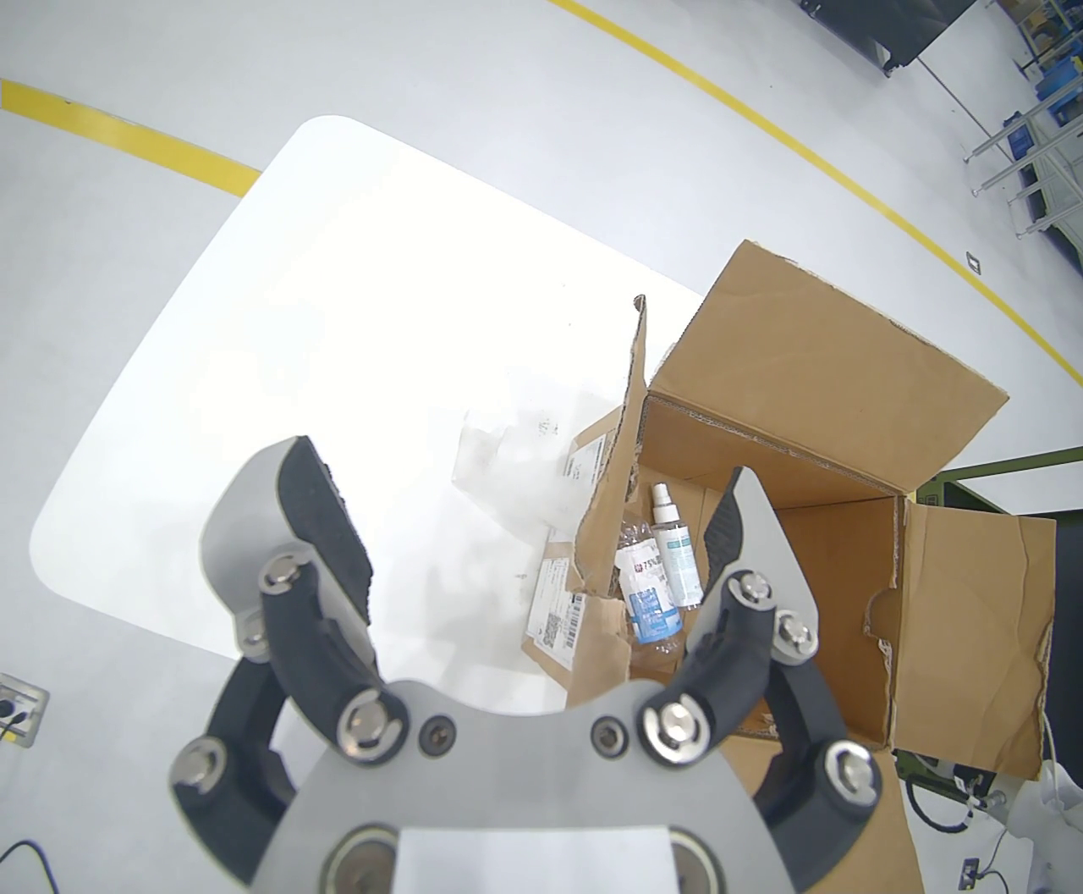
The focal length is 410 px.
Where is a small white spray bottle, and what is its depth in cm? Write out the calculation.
Pixel: (673, 552)
Edges: (656, 484), (693, 607)
Size in pixels = √((693 - 656)² + (607 - 484)²) = 128 px
Physical size ≈ 13.6 cm
Distance from the camera = focal length × physical size / size in pixels = 410 × 13.6 / 128 = 43.6 cm
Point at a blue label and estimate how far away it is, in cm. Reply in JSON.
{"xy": [646, 596], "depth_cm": 38.3}
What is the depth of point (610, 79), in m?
1.542
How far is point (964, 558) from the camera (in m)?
0.342
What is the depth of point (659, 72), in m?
1.642
